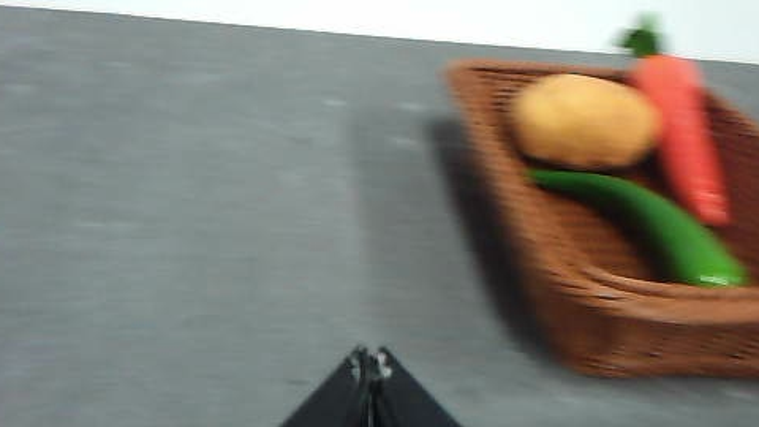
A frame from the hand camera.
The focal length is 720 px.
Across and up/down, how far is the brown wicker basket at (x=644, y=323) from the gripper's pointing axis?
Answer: It's 10.6 cm to the right and 6.1 cm down in the gripper's frame.
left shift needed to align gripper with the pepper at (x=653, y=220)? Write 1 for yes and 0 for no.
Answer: 0
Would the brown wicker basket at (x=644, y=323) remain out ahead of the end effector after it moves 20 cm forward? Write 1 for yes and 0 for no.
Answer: 0
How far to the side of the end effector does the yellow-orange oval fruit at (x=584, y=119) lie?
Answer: 13.5 cm to the right, roughly.
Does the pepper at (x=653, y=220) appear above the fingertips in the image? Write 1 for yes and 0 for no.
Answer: 1.
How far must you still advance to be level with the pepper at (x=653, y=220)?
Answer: Approximately 24.3 cm.
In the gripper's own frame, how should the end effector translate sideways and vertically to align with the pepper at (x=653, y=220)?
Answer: In the gripper's frame, pointing the fingers straight at the pepper at (x=653, y=220) calls for a shift of 14.9 cm to the right and 5.8 cm down.
